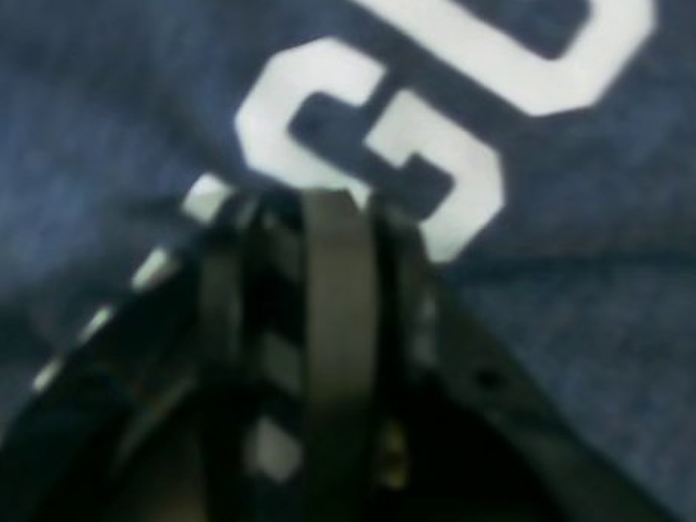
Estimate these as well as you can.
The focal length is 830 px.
<question>How do pixel (620, 84) and pixel (51, 418) compare, which is closer to the camera?</question>
<answer>Pixel (51, 418).</answer>
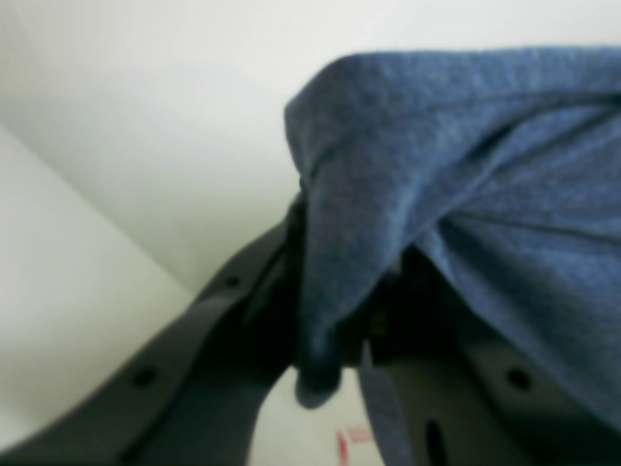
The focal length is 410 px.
<question>How do pixel (140, 392) and pixel (58, 394) compare, which is closer to the camera?</question>
<answer>Pixel (140, 392).</answer>
